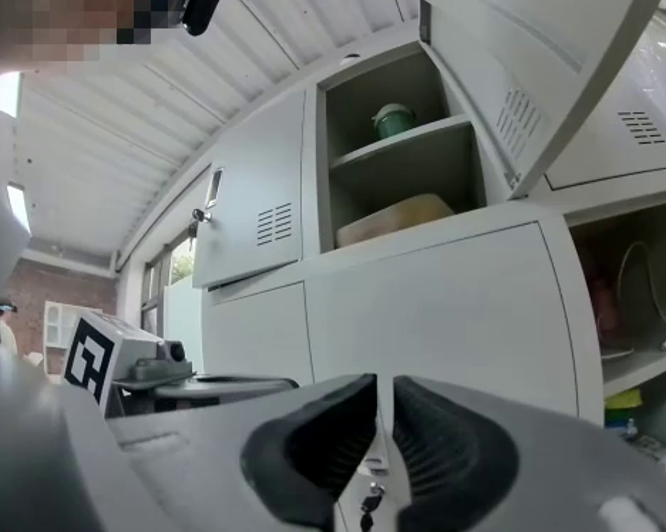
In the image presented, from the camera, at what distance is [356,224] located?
27.4 centimetres

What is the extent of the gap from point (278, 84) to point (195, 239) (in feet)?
4.955

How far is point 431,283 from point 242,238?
317 mm

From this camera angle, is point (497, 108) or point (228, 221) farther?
point (228, 221)

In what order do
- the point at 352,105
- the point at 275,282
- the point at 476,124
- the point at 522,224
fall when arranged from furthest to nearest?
the point at 352,105 > the point at 275,282 > the point at 476,124 > the point at 522,224

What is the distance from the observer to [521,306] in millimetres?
154

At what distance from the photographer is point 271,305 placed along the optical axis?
0.326m

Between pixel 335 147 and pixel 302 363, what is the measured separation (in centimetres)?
41.6

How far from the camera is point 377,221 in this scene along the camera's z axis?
25.7 centimetres

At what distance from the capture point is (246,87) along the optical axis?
51.35 inches

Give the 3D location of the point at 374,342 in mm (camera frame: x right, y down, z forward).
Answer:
(45, 85, 228)

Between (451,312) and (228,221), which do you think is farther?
(228,221)

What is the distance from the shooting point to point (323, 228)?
12.33 inches

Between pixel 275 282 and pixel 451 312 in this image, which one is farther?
pixel 275 282

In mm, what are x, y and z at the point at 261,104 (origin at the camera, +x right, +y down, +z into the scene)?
(-552, -1132, 1336)

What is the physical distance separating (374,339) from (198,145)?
2287 mm

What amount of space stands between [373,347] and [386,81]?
55.8 cm

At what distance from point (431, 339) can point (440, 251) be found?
0.095 meters

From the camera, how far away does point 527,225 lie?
16.3 cm

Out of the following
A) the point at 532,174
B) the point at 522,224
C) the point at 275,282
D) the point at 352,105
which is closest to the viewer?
the point at 532,174

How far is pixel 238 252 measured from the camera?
37.1 centimetres

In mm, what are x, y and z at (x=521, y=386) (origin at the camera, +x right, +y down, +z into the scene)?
(173, 116, 137)

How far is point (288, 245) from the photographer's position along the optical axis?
12.91 inches
